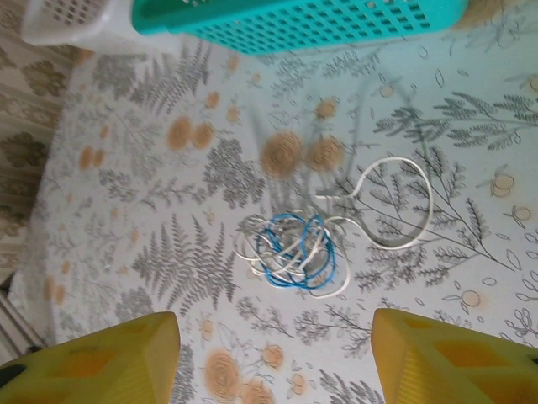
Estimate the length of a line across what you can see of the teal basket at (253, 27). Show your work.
Real size ≈ 22.5 cm
Edges: (134, 27), (446, 27)
Size in pixels = 446 − 134 = 312 px
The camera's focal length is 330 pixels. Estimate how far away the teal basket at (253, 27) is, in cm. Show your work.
Depth = focal length × real size ÷ size in pixels = 330 × 22.5 ÷ 312 = 23.8 cm
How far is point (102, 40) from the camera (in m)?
0.363
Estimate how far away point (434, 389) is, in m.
0.061
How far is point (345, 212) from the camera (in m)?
0.239
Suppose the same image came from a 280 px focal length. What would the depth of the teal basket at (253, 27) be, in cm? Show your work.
Depth = focal length × real size ÷ size in pixels = 280 × 22.5 ÷ 312 = 20.2 cm
